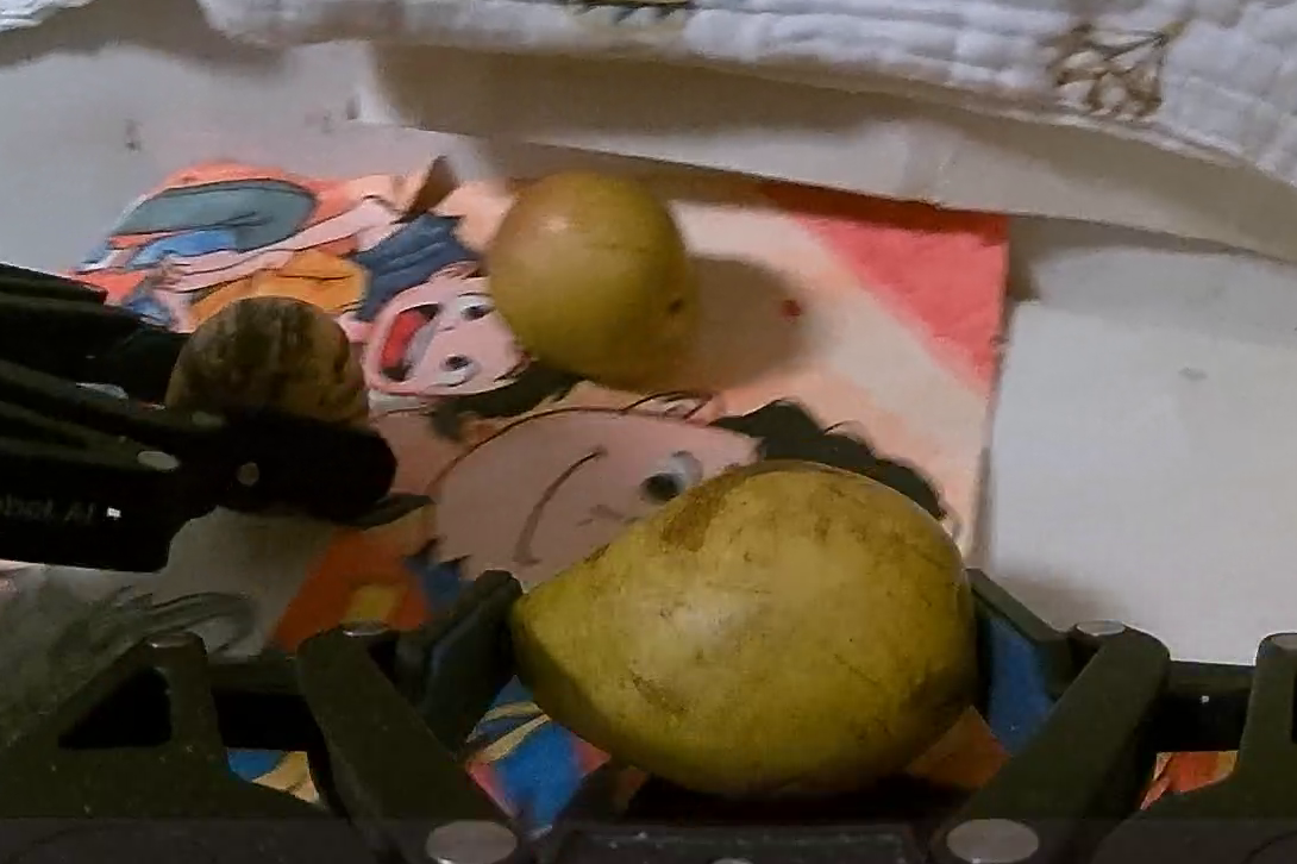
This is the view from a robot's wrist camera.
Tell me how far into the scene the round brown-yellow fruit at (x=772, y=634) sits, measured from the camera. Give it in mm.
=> 104
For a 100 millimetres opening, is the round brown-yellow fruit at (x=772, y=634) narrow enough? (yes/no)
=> yes
